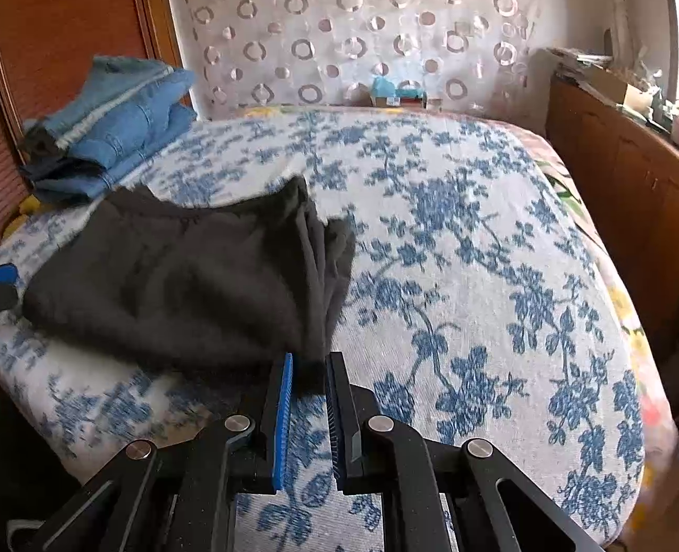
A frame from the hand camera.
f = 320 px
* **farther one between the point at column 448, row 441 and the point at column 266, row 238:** The point at column 266, row 238.
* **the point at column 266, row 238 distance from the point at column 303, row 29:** 2066 millimetres.
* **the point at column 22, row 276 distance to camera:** 243 millimetres.
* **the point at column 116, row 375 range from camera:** 155 millimetres.
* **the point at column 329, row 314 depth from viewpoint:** 173 millimetres.
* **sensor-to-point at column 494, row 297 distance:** 187 millimetres.
